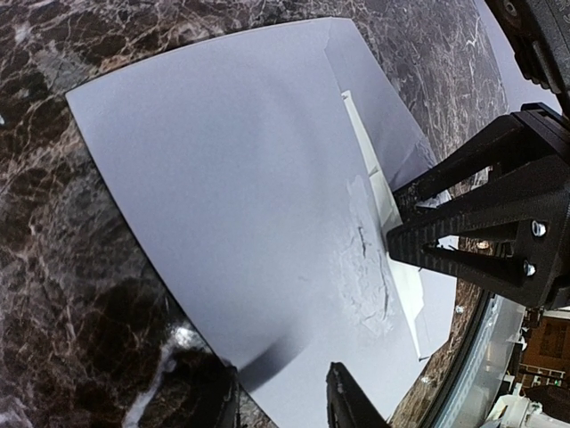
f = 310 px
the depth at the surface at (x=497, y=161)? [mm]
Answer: 115 mm.
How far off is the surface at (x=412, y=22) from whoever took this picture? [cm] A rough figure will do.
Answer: 18 cm.
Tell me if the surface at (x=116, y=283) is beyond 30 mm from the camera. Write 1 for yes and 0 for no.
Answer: 1
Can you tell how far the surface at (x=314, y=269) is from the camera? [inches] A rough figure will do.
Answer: 4 in.
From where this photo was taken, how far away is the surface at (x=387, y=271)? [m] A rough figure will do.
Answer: 0.14 m.
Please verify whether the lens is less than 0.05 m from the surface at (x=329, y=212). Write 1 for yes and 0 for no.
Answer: 0
